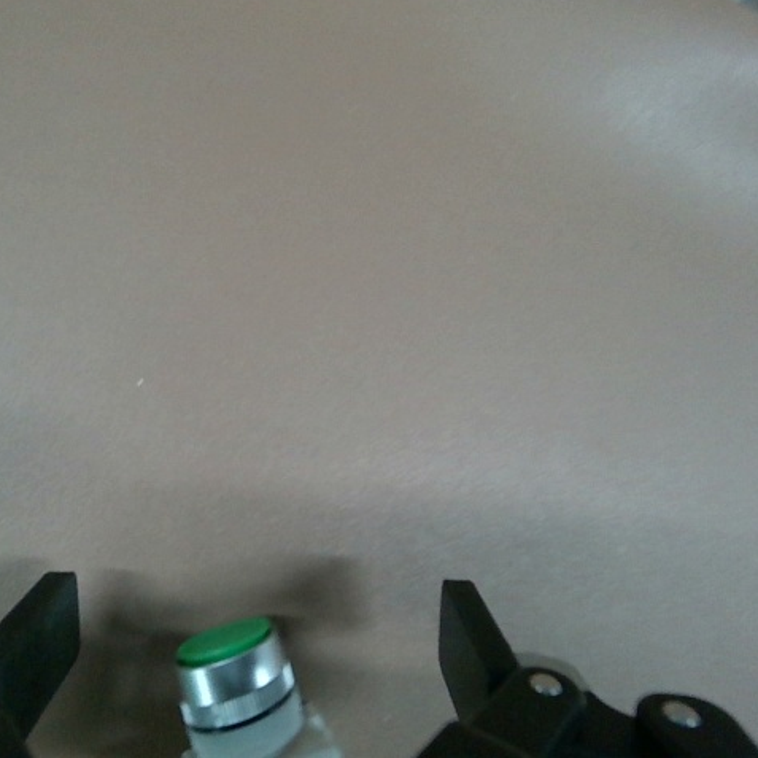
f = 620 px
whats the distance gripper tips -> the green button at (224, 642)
1.9 cm from the fingertips.
